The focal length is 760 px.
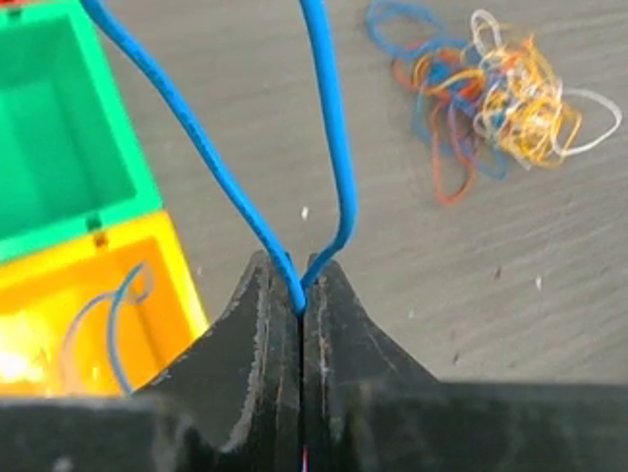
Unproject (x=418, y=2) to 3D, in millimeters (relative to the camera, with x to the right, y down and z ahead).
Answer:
(80, -179, 571)

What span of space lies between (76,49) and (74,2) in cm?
2.4

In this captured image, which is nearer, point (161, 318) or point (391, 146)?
point (161, 318)

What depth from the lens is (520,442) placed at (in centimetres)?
3.4

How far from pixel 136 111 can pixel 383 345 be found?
0.39 meters

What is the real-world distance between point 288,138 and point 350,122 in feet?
0.16

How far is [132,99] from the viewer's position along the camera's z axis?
18.16 inches

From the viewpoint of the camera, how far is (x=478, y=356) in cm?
51.6

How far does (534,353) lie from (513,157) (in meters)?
0.14

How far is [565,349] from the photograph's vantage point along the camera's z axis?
0.55 metres

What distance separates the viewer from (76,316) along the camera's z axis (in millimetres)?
415

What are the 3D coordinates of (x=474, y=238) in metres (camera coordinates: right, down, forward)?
(0.114, 0.001, 0.539)

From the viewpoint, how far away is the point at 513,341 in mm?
531

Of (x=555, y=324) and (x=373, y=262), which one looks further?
(x=555, y=324)

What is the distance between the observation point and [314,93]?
1.686 feet

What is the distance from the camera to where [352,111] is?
52.4cm

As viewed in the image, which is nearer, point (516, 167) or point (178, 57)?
point (178, 57)

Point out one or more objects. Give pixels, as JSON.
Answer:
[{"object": "blue cable", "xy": [209, 8]}]
